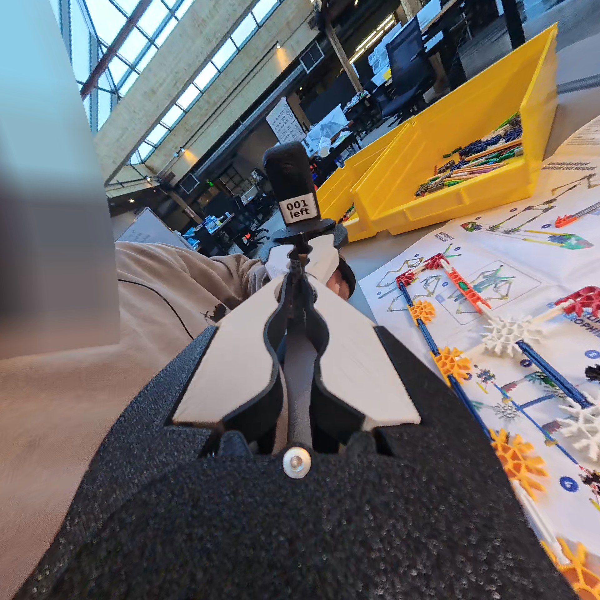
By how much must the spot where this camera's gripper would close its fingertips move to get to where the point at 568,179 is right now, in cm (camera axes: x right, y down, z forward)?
(29.3, -11.7, 12.2)

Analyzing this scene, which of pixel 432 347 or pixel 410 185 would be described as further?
pixel 410 185

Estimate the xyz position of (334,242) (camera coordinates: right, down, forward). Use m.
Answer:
(0.031, -0.051, 0.224)

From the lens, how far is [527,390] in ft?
0.555

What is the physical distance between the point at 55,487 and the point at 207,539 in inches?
7.95

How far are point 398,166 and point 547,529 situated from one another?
51.0cm

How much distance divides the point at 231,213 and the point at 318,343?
209.39 inches

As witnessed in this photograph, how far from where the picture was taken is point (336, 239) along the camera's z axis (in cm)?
23.0

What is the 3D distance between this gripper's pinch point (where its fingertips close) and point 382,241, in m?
0.349

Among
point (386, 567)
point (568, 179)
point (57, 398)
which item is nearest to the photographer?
point (386, 567)

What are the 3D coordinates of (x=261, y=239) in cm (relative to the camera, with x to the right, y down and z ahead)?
(-76.9, -118.9, 497.6)

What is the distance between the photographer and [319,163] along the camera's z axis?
8.211ft

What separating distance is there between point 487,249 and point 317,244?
19.8cm

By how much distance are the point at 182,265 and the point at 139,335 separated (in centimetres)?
17.4

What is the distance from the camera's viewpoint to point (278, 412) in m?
0.080

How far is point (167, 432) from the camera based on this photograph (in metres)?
0.061

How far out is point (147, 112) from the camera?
14.334 ft

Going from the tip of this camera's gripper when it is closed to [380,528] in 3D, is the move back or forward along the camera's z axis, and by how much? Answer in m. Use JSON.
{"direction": "back", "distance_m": 0.110}

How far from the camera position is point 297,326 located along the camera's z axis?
43.6cm

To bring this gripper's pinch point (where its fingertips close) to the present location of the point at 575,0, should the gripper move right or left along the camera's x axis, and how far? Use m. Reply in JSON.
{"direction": "right", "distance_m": 3.488}

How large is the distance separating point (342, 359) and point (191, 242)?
4.148 metres

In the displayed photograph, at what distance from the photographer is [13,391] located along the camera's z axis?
0.179m

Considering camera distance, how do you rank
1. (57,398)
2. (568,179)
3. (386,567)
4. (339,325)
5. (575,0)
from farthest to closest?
1. (575,0)
2. (568,179)
3. (57,398)
4. (339,325)
5. (386,567)

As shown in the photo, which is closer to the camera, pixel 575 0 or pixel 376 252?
pixel 376 252

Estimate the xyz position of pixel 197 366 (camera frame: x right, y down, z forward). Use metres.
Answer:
(-0.032, 0.021, 0.078)

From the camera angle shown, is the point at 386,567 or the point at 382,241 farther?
the point at 382,241

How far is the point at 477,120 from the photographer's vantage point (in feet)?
1.534
